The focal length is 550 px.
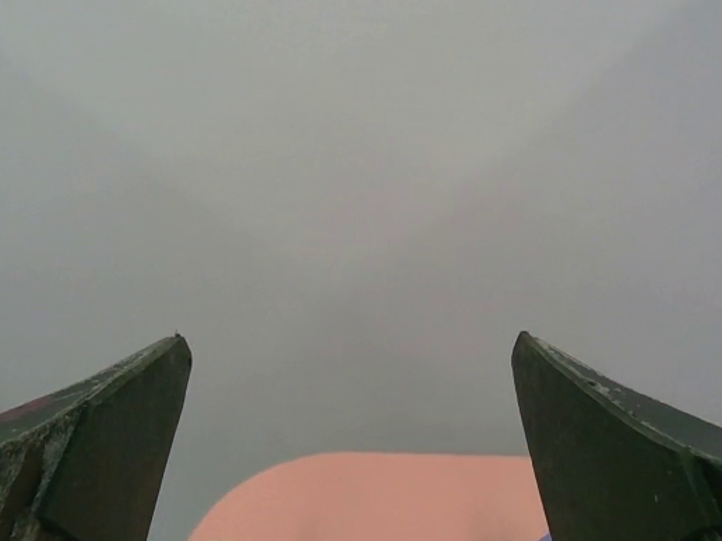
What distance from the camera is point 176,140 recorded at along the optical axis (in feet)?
1.704

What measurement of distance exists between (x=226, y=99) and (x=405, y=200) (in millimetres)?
194

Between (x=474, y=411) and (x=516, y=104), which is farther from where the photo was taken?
(x=474, y=411)

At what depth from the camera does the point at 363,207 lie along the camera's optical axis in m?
0.544

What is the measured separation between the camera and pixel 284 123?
0.516 metres

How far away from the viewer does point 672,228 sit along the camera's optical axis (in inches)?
21.77

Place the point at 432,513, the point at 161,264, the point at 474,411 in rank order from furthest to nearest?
the point at 474,411 → the point at 161,264 → the point at 432,513

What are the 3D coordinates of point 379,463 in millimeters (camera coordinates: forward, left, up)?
(366, -12, -129)

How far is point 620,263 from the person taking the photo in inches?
22.26

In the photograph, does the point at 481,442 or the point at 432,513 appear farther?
the point at 481,442

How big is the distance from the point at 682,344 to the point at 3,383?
0.752 meters

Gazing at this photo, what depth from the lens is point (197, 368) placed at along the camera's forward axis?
59.9 cm

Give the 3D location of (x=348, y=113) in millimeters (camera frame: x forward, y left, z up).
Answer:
(514, 12, 147)

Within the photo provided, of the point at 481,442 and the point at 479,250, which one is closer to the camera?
the point at 479,250

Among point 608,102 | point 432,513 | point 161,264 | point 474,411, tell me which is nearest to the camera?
point 432,513

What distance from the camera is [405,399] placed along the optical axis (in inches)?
24.20

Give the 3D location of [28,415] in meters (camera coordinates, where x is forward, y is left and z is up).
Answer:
(0.090, 0.055, -0.024)

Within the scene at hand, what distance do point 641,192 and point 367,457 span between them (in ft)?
1.255

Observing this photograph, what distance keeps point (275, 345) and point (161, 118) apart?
25.6 cm

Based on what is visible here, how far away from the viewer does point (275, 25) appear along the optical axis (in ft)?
1.601

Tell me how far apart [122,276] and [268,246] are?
0.511 ft

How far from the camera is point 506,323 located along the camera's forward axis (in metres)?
0.587

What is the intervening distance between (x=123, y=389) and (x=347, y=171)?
0.441 metres
